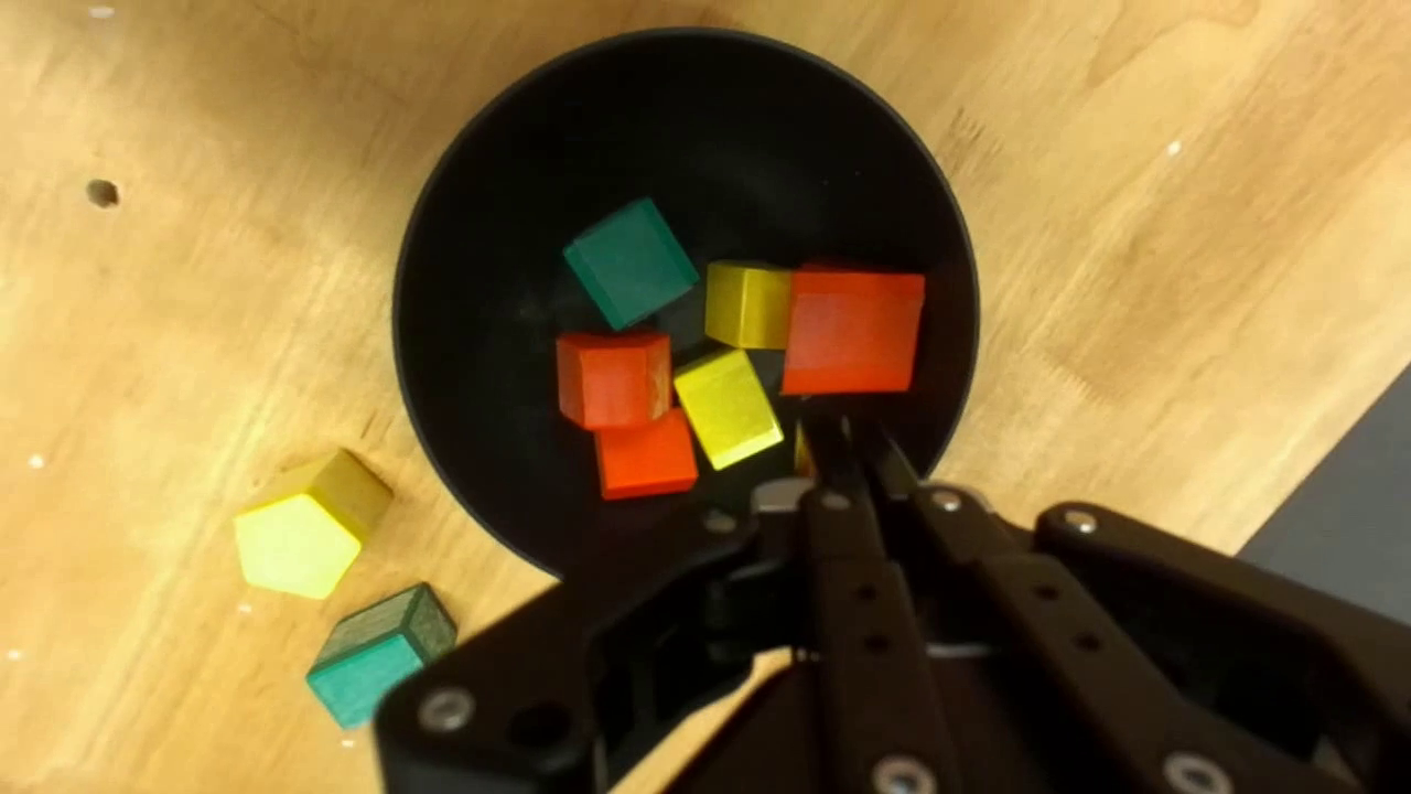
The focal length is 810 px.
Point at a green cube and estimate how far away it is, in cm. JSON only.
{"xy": [631, 266], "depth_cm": 26.1}
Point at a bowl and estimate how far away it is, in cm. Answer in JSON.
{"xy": [496, 210], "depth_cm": 25.1}
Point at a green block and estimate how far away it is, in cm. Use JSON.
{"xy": [380, 655], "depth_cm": 28.8}
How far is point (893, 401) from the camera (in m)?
0.270
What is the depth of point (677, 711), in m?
0.114
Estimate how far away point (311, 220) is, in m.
0.275
